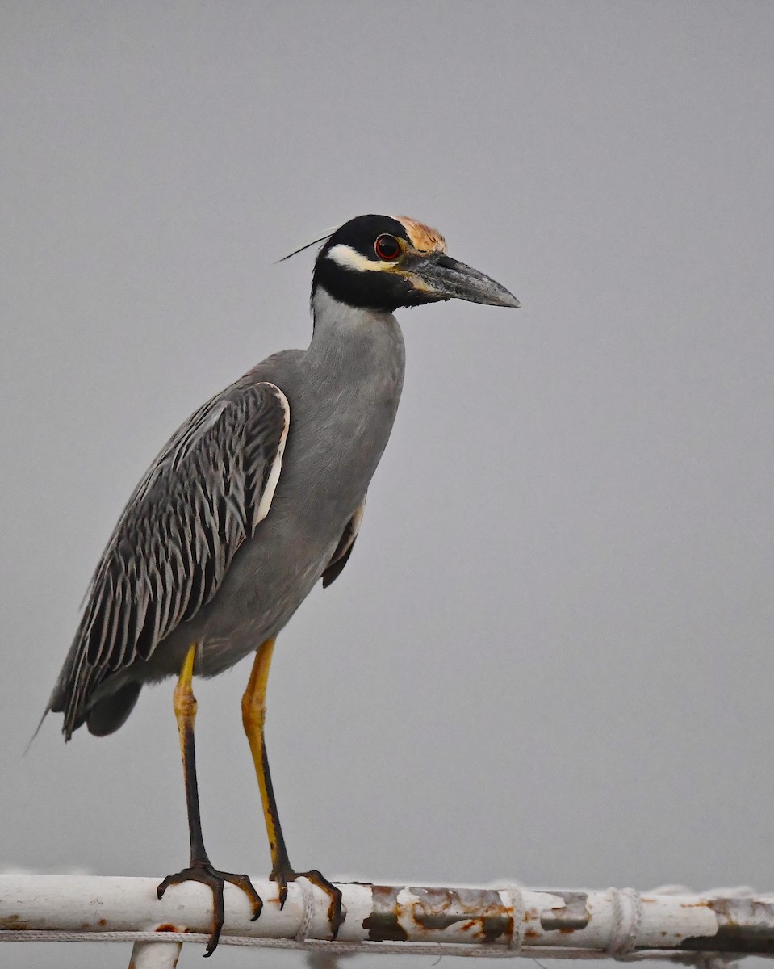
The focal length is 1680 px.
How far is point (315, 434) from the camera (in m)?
1.06
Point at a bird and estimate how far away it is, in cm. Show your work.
Position in the image: (259, 517)
Endpoints: (160, 895), (398, 220)
Apparent span = √((398 − 160)² + (895 − 220)²) = 716 px
Physical span ≈ 46.0 cm
Distance from the camera = focal length × physical span / apparent span = 1680 × 46.0 / 716 = 107.9 cm
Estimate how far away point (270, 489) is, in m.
1.05
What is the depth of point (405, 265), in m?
1.07
